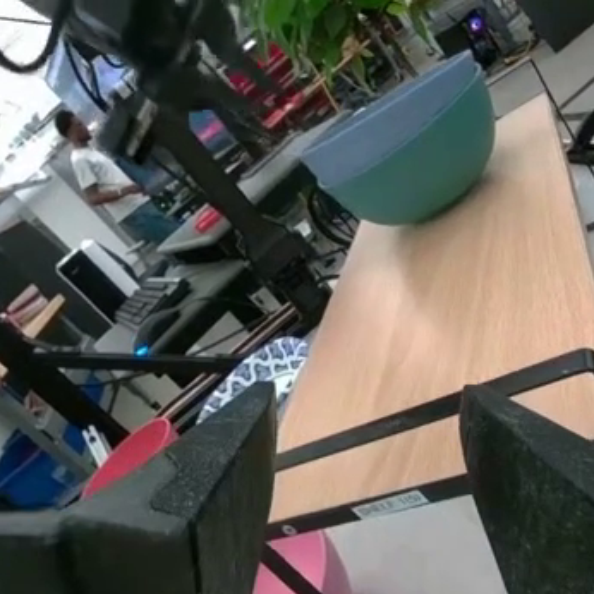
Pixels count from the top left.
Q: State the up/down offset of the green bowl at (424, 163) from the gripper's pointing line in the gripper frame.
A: 1.2 cm up
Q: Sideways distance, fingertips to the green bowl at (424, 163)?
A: 7.0 cm to the right
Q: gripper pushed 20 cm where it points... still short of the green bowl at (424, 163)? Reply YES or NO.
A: YES
